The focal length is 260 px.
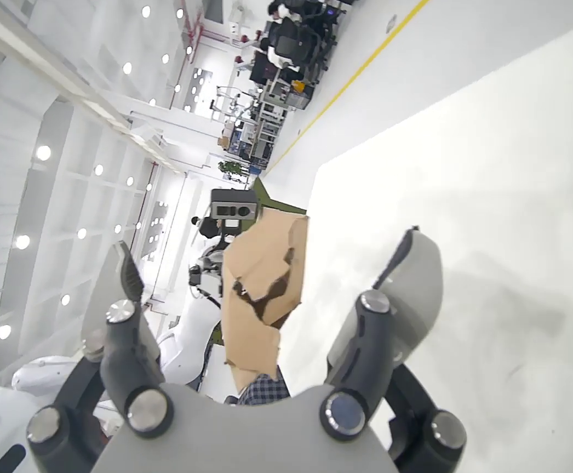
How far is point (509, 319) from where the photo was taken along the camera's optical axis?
0.705ft

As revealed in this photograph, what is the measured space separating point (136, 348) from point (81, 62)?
5477 mm

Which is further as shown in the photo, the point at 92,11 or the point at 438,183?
the point at 92,11

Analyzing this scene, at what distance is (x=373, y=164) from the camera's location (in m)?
0.484

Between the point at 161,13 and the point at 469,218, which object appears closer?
the point at 469,218

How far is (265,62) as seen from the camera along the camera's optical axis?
116.79 inches

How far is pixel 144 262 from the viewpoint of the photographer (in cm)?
615.7

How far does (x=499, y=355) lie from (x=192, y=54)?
709.8 cm

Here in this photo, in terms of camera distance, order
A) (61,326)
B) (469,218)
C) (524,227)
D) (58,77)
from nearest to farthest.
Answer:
(524,227) < (469,218) < (58,77) < (61,326)

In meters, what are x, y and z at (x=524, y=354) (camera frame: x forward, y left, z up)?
(0.197, -0.181, -0.089)

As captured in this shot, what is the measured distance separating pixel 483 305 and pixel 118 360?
0.930ft

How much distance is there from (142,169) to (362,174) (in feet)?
22.502

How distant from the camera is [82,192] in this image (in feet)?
14.301

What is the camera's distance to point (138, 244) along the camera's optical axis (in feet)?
20.360

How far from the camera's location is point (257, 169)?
16.368ft

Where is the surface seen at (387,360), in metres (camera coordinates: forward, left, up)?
(0.071, -0.027, -0.033)

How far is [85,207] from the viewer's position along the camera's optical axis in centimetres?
454.0

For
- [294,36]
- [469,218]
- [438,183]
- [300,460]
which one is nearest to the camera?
[300,460]

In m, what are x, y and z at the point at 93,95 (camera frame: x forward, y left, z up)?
(3.649, 3.057, 2.261)

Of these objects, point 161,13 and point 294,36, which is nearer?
point 294,36

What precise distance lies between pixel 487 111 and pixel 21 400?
0.750m

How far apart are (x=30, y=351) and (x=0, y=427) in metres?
5.705

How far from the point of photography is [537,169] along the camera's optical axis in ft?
0.718
